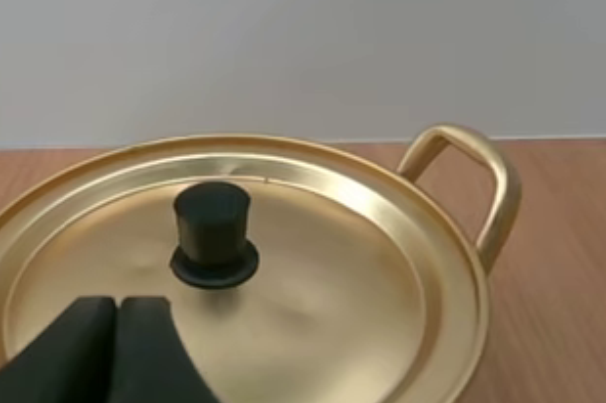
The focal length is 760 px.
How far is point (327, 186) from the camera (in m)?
0.27
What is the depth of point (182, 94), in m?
0.44
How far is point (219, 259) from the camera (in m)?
0.22
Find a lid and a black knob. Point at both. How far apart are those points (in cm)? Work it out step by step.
Lid: pixel (321, 284), depth ≈ 22.4 cm
Black knob: pixel (214, 259), depth ≈ 22.2 cm
Difference across the image ≈ 3.3 cm
Depth difference = 22.4 − 22.2 = 0.2 cm
Distance = √(difference across the image² + depth difference²) = √(3.3² + 0.2²) = 3.3 cm
